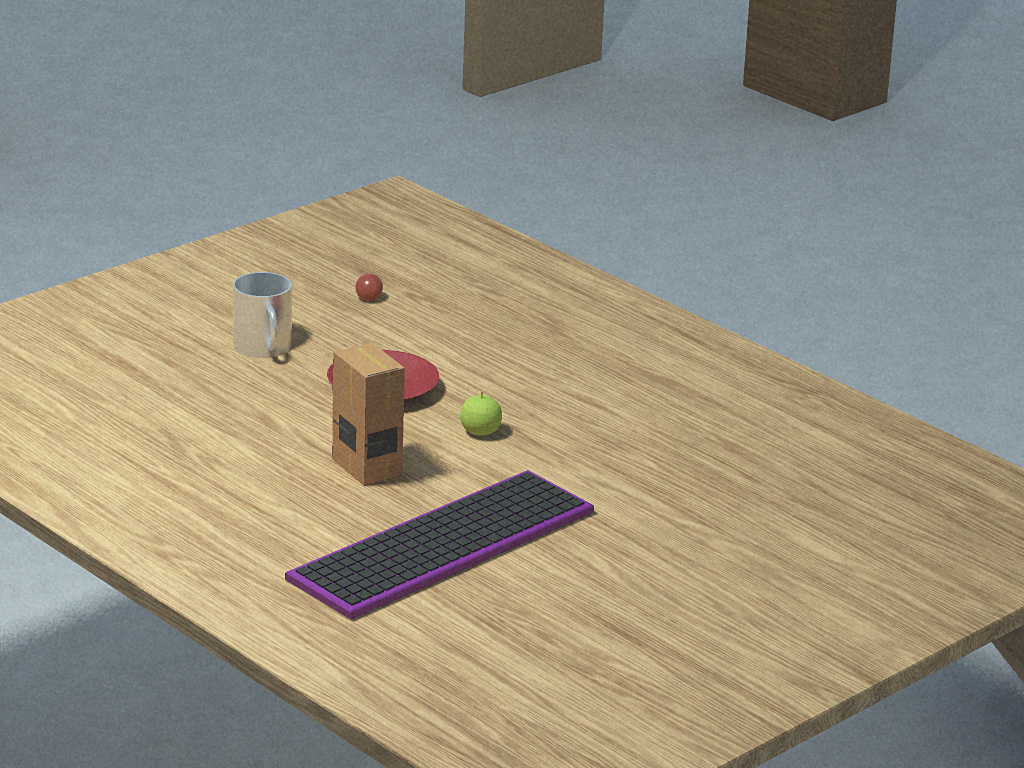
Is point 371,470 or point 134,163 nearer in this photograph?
point 371,470

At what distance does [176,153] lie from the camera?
284.37 inches

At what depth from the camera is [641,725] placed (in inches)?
145.57

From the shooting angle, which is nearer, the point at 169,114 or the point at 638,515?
the point at 638,515

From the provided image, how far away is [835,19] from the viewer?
744.7cm

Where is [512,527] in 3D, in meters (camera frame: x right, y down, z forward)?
(0.001, 0.191, 4.082)

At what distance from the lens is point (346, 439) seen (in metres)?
4.218

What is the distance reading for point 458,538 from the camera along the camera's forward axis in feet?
13.301

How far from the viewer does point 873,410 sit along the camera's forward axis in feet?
14.644

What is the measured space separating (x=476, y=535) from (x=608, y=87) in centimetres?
377.7

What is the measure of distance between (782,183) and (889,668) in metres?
3.465

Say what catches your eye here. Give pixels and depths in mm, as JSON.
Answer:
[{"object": "box", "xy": [368, 413], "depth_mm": 4156}, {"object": "keyboard", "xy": [438, 544], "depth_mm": 4035}]

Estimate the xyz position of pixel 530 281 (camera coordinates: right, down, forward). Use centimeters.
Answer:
(2.9, -16.1, 481.7)

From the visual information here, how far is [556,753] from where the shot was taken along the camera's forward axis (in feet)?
11.932

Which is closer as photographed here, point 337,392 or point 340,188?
point 337,392

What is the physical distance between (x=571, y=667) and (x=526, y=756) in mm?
208

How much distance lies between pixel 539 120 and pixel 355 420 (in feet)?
11.130

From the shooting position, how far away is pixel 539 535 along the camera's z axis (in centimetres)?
409.5
